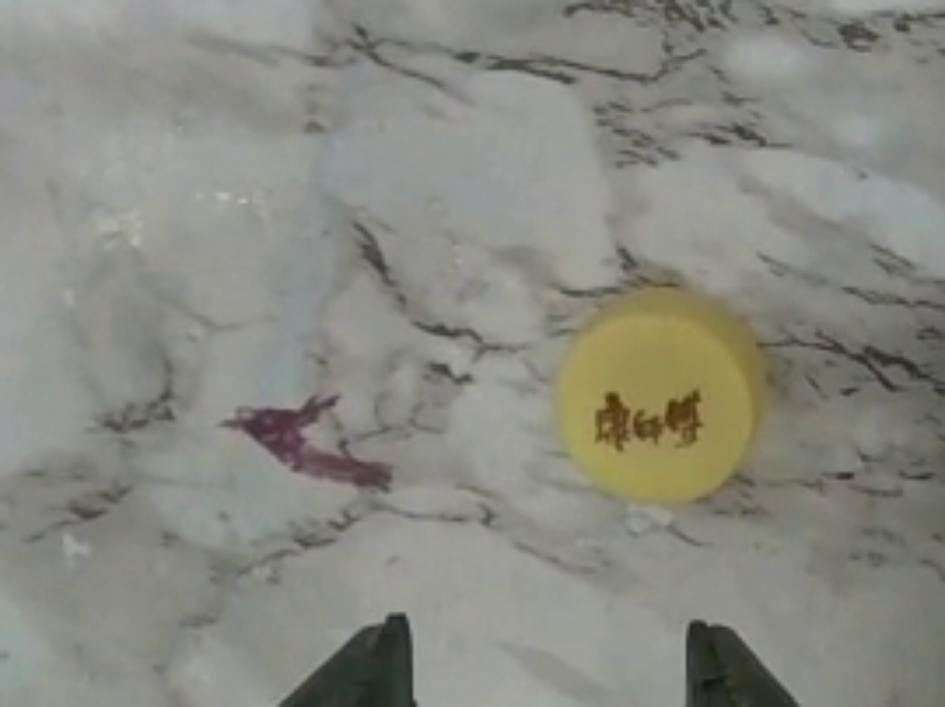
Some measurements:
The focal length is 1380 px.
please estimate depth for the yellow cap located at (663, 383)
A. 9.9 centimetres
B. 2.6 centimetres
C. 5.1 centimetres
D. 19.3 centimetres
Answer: D
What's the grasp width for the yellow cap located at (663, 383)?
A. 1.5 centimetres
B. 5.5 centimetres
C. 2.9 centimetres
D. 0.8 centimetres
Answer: C
